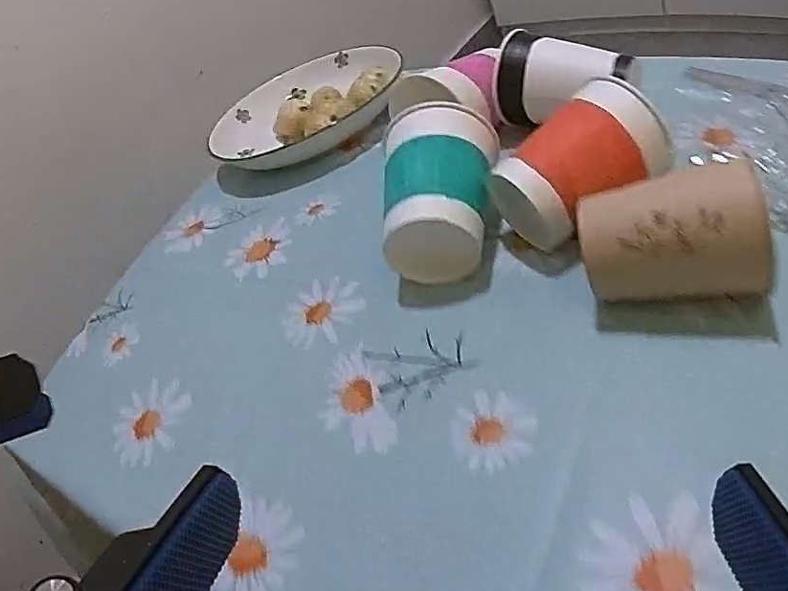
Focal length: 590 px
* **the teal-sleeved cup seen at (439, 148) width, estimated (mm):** 58
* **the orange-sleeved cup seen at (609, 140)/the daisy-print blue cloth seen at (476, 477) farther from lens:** orange-sleeved cup
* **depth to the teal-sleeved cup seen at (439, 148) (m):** 0.324
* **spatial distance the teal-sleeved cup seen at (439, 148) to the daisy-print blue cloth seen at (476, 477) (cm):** 18.1
